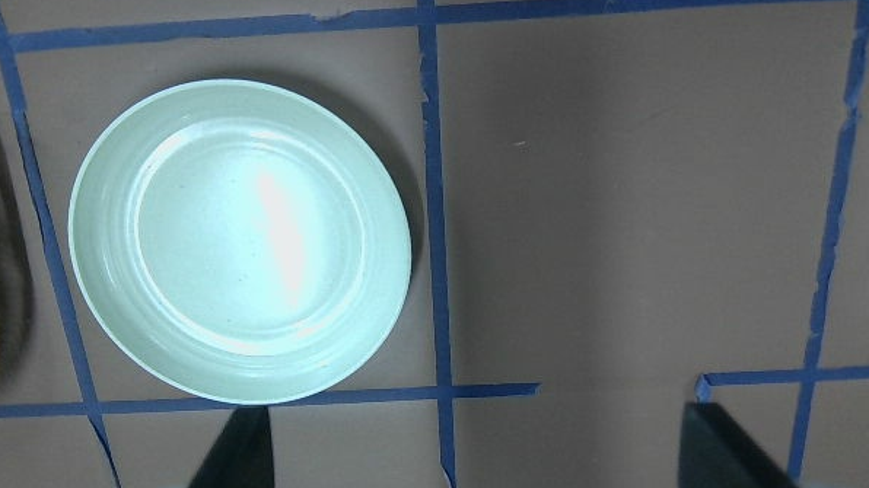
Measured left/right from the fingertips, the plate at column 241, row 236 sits 13 cm to the left.
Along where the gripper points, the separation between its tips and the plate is 25 cm.
